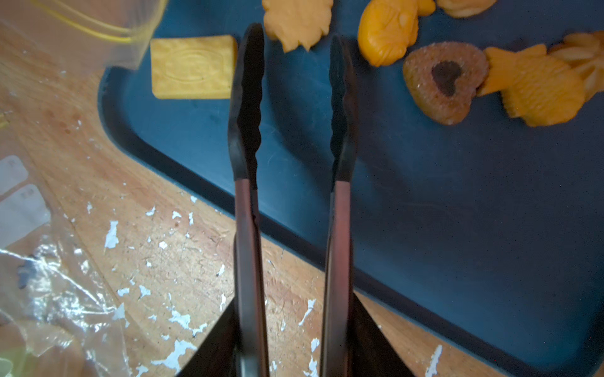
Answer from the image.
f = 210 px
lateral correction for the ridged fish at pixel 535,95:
right
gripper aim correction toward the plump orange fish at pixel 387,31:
0.05 metres right, 0.11 metres up
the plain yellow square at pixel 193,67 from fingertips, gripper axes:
0.07 metres left, 0.09 metres up, 0.09 metres forward
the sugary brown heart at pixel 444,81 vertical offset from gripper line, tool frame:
0.08 metres up
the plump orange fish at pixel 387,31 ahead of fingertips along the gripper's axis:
0.09 metres
